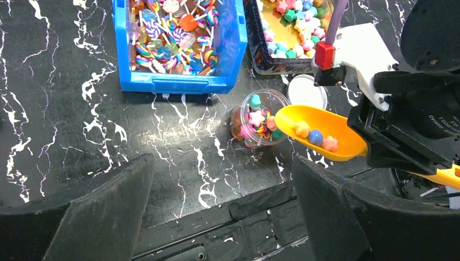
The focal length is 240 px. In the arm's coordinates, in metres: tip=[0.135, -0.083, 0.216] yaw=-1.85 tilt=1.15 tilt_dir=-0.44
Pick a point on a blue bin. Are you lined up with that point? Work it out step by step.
Blue bin: pixel (230, 36)
Where the gripper would land if lowered vertically: (176, 177)
Offset right in the picture ≈ 0.050 m
Offset up in the picture ≈ 0.182 m
Picture right, in the arm's axes = (cos(yaw), sin(yaw)) = (cos(-1.85), sin(-1.85)) = (-0.276, -0.961)
Picture up, in the arm's axes = (-sin(yaw), cos(yaw)) = (0.961, -0.276)
Move = offset right × picture right + offset up × picture up = 0.050 × (-0.276, -0.961) + 0.182 × (0.961, -0.276) = (0.161, -0.098) m
Target = tip + move = (0.135, -0.083) + (0.161, -0.098) = (0.296, -0.181) m
Length of the move = √(0.161² + (-0.098)²) = 0.188 m
Lined up (within 0.02 m)? 0.188 ≥ 0.02, so no
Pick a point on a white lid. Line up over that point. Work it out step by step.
White lid: pixel (304, 94)
Where the gripper would land if lowered vertically: (176, 177)
Offset right in the picture ≈ 0.227 m
Offset up in the picture ≈ 0.156 m
Picture right, in the arm's axes = (cos(yaw), sin(yaw)) = (cos(-1.85), sin(-1.85)) = (-0.276, -0.961)
Picture up, in the arm's axes = (-sin(yaw), cos(yaw)) = (0.961, -0.276)
Move = offset right × picture right + offset up × picture up = 0.227 × (-0.276, -0.961) + 0.156 × (0.961, -0.276) = (0.087, -0.261) m
Target = tip + move = (0.135, -0.083) + (0.087, -0.261) = (0.222, -0.344) m
Length of the move = √(0.087² + (-0.261)²) = 0.275 m
Lined up already (within 0.02 m)? 0.275 ≥ 0.02, so no
